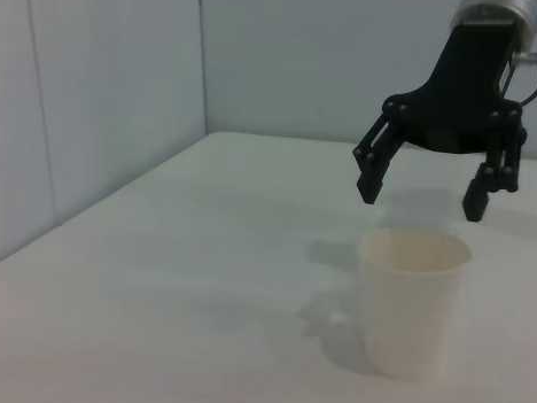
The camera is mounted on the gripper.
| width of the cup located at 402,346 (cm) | 5 |
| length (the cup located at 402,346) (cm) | 9 |
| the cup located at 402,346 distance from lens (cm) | 43 |
